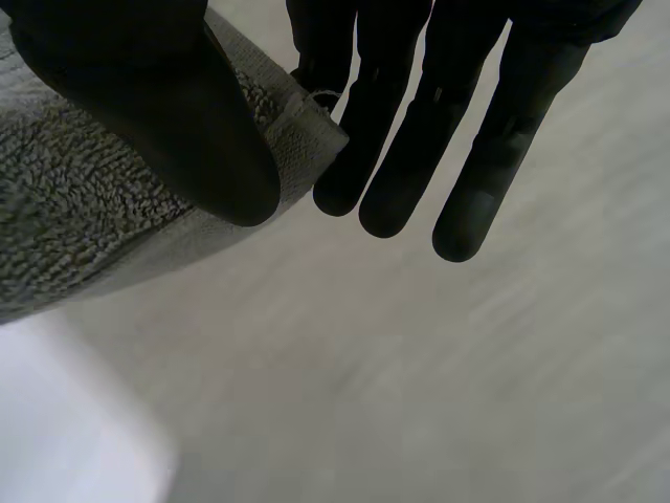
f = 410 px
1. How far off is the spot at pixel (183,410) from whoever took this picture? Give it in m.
0.593 m
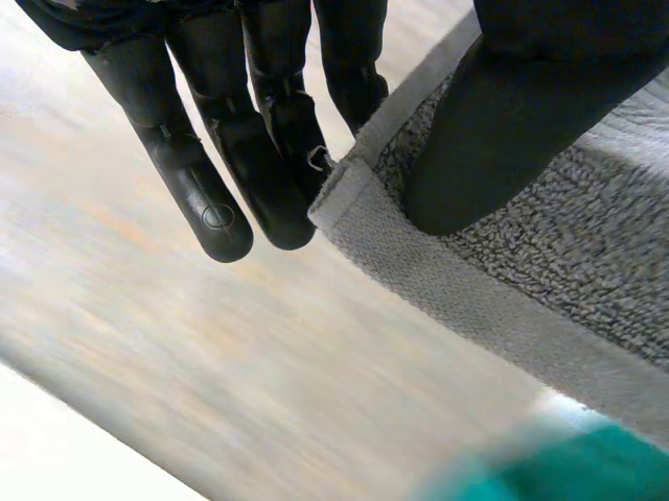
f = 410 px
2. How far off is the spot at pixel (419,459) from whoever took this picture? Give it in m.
0.517 m
